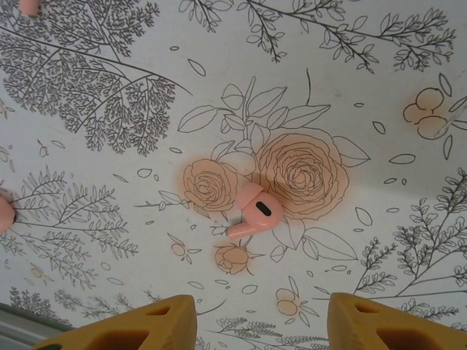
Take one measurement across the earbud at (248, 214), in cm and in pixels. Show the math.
Physical size: about 1.8 cm
Edges: (235, 201), (264, 230)
Apparent size = sqrt((264 - 235)^2 + (230 - 201)^2) = 41 px
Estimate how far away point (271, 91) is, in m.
0.120
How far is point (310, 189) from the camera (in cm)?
13.2
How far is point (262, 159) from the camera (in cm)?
13.2
